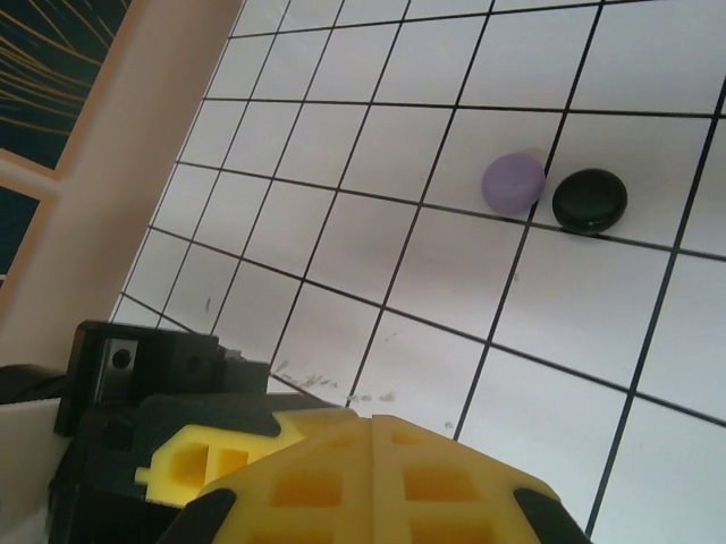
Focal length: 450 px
The camera sees the black case seen at (590, 201) at a depth of 318 mm.
Weighing the white tiled floor seen at (374, 244) against the lilac case seen at (513, 181) for camera distance, the nearer is the lilac case.
Taking depth into account, the white tiled floor seen at (374, 244) and the lilac case seen at (513, 181) are 138 mm apart.
Comparing how far the spot at (114, 354) and the spot at (65, 209) are from the camera, the nearer is the spot at (114, 354).
The camera's distance to the spot at (623, 305) comes out to 307 mm.
